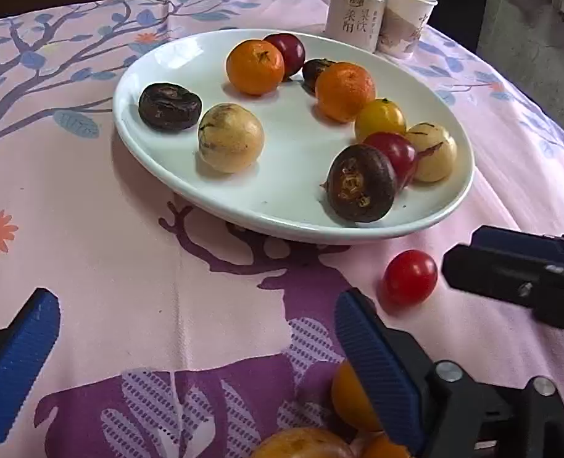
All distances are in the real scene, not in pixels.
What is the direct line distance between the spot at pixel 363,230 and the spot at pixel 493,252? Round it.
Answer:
approx. 6 centimeters
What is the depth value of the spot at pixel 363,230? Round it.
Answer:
approx. 17 centimeters
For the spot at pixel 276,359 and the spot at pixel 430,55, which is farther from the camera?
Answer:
the spot at pixel 430,55
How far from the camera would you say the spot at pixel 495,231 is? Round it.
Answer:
approx. 19 centimeters
